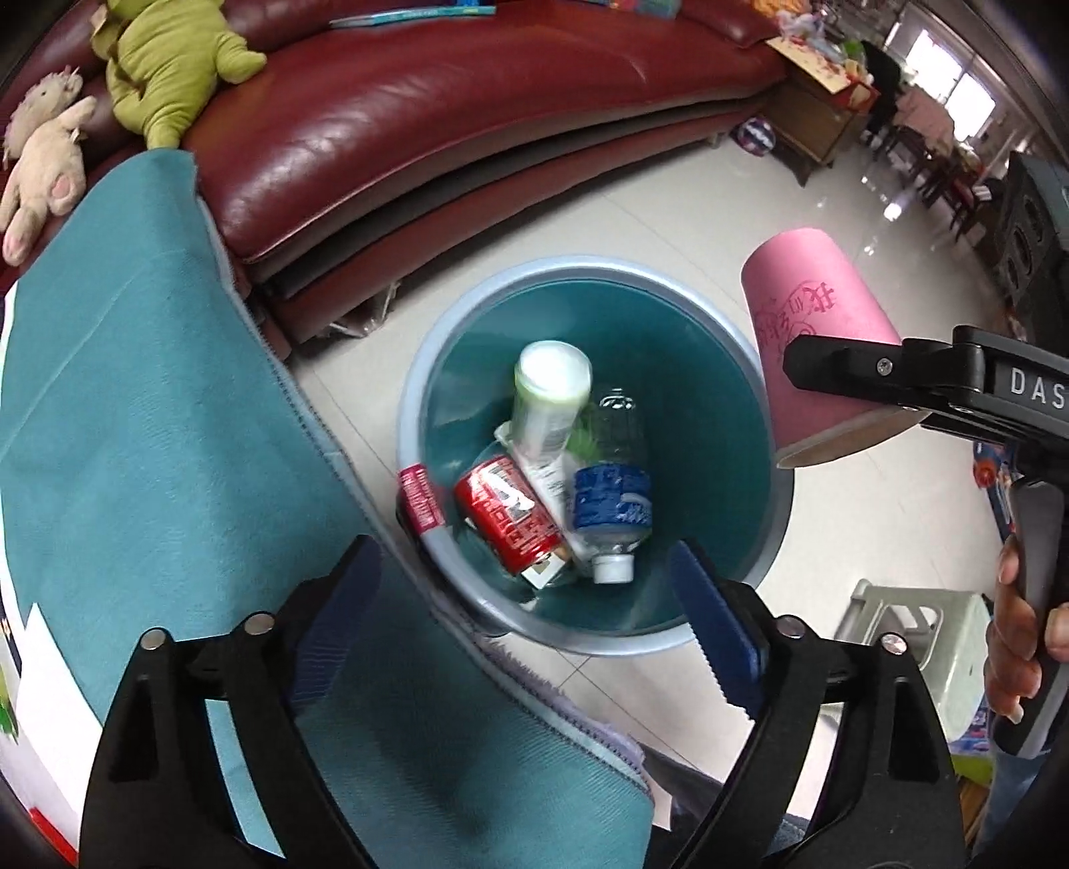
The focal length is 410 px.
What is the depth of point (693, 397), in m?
0.290
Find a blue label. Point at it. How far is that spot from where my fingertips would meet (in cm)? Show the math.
Where the fingertips would meet: pixel (522, 542), depth ≈ 13.1 cm
Blue label: pixel (610, 493), depth ≈ 29.9 cm
Ahead = object depth - fingertip depth = 29.9 - 13.1 = 16.8 cm
Right of the fingertips ≈ 6.5 cm
Down from the fingertips ≈ 0.9 cm
Straight-line distance = √(ahead² + right² + down²) = √(16.8² + 6.5² + 0.9²) = 18.0 cm
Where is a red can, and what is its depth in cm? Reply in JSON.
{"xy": [502, 508], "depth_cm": 35.9}
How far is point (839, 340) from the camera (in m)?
0.100
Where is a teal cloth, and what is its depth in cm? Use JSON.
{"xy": [172, 484], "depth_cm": 11.0}
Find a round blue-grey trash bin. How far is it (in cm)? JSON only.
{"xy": [651, 336], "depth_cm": 28.0}
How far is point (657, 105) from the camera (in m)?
0.581
